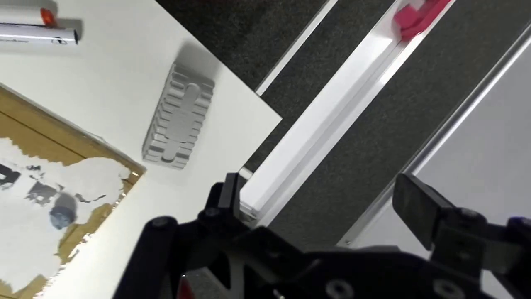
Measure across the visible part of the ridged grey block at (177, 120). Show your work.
Physical size: about 12.8 cm
Edge pixels: (161, 164), (195, 73)
Size in pixels = sqrt((195 - 161)^2 + (164 - 73)^2) = 97 px
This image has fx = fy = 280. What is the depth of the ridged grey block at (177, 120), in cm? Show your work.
Depth = focal length * physical size / size in pixels = 280 * 12.8 / 97 = 36.9 cm
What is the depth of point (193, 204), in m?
0.475
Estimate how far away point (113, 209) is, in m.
0.427
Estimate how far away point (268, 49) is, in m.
1.186
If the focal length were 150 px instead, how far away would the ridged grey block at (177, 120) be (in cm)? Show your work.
Depth = focal length * physical size / size in pixels = 150 * 12.8 / 97 = 19.8 cm
